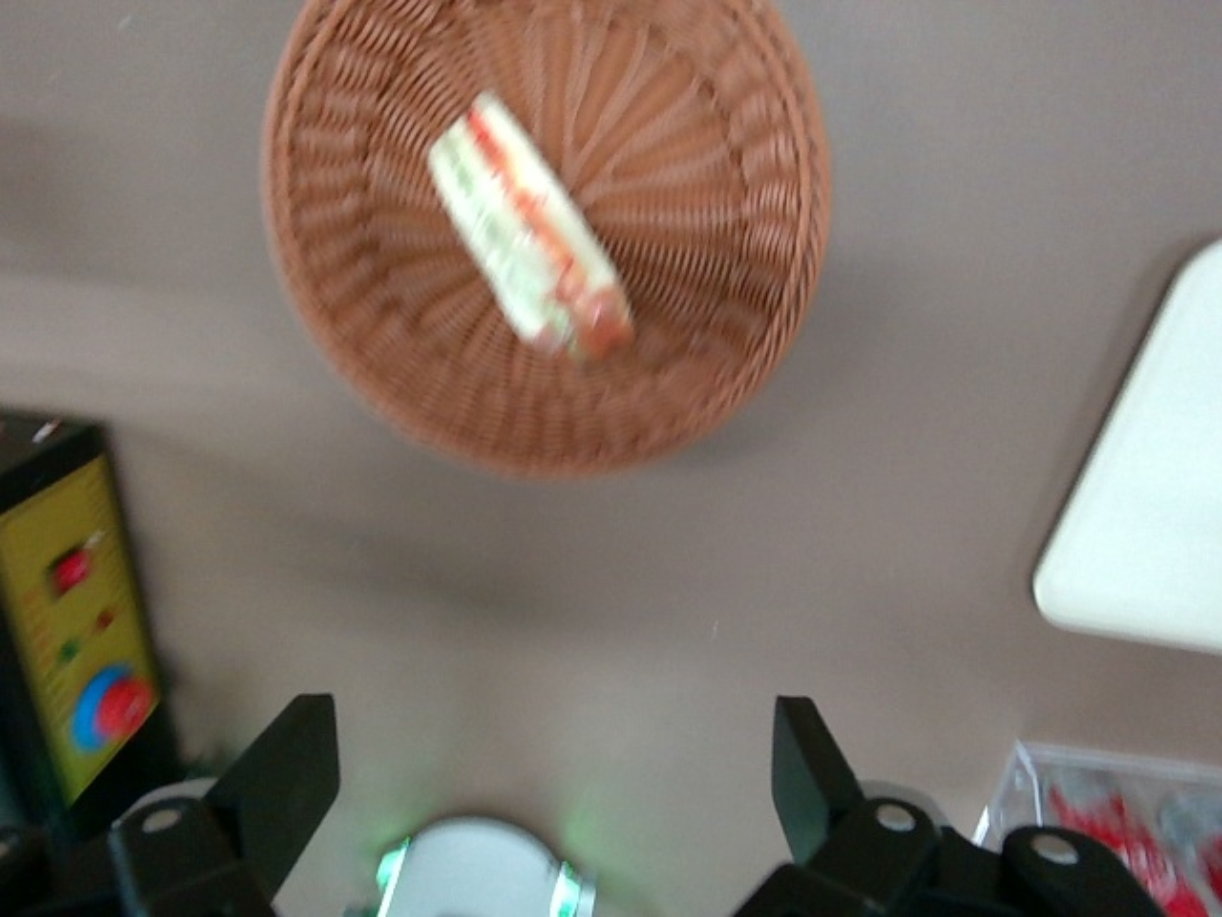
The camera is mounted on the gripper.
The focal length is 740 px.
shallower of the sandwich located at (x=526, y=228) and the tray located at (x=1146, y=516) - The sandwich
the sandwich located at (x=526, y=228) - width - 5.3 centimetres
